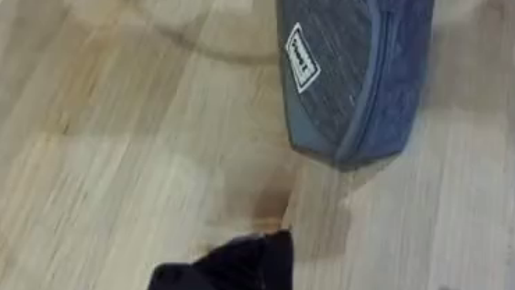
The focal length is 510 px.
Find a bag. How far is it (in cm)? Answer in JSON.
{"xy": [344, 53], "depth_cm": 27.0}
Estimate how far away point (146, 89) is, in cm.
33.3
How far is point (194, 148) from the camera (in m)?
0.32
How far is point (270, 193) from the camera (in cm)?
31.1
